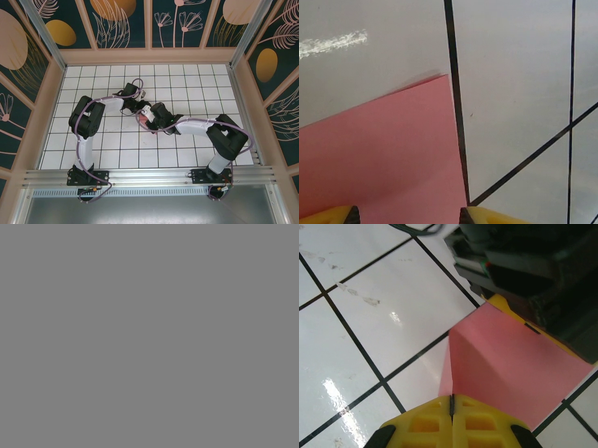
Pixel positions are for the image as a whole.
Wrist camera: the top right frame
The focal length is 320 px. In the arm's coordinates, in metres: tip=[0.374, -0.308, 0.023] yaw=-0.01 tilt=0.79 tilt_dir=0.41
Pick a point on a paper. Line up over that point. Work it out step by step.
Paper: at (349, 167)
Where the gripper would land: (382, 205)
Error right in the picture ~ -0.011 m
Error up in the picture ~ 0.016 m
Picture right, in the arm's axes = (cos(yaw), sin(yaw)) = (cos(-0.01), sin(-0.01)) = (1.000, -0.010)
Picture up, in the arm's axes = (-sin(yaw), cos(yaw)) = (0.010, 1.000)
Move = error right * picture right + error up * picture up = -0.011 * (1.000, -0.010) + 0.016 * (0.010, 1.000) = (-0.011, 0.016) m
Target = tip + move = (0.374, -0.308) + (-0.011, 0.016) = (0.363, -0.292) m
Length of the move = sqrt((-0.011)**2 + 0.016**2) = 0.019 m
Lined up to begin with (within 0.02 m)? 0.019 < 0.02, so yes
